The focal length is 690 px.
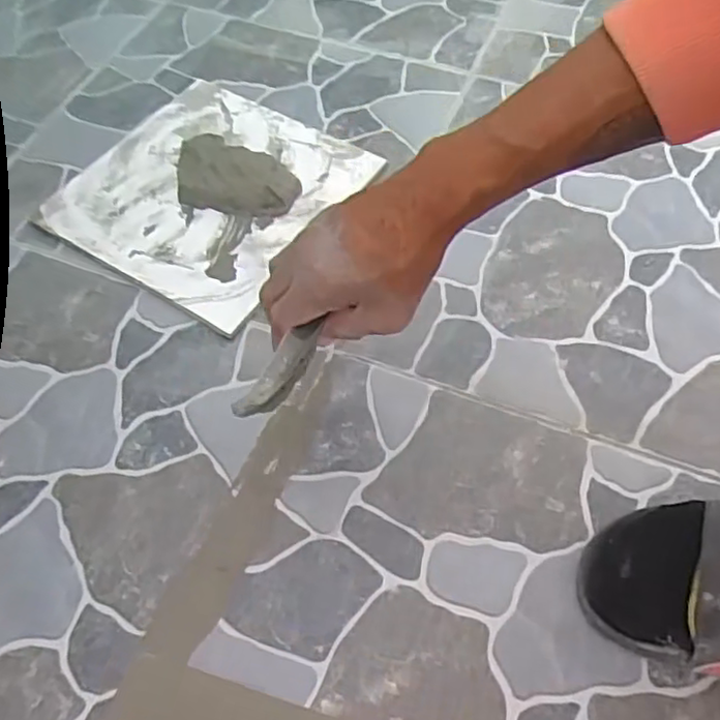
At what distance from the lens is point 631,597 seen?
437 millimetres

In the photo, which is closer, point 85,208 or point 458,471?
point 458,471

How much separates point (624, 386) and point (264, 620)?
332mm

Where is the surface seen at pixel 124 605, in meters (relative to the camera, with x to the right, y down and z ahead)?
(-0.159, 0.166, 0.466)

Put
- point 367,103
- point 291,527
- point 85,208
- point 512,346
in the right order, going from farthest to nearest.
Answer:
point 367,103 → point 85,208 → point 512,346 → point 291,527

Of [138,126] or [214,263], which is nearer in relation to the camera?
[214,263]

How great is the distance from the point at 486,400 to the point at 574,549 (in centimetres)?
13.1

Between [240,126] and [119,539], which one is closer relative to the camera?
[119,539]

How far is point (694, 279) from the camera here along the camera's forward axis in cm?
61.4

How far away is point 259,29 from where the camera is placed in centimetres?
78.1

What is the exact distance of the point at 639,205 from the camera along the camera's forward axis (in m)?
0.65

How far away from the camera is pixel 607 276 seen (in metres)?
0.62

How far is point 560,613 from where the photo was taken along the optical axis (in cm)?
46.6

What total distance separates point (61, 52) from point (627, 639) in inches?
31.24

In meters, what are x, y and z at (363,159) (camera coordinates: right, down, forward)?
(0.004, -0.196, 0.674)

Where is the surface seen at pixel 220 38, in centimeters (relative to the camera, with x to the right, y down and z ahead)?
(-15.6, -36.0, 77.1)

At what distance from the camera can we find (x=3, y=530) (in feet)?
1.62

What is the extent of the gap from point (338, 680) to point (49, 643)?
0.634 ft

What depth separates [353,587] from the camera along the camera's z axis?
0.47 metres

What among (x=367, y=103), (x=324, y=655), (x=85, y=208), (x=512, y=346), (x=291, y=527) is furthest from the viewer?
(x=367, y=103)

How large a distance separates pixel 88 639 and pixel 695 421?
47.1cm

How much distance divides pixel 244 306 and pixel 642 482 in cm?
34.5

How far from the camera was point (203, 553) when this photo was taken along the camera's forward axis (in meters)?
0.49
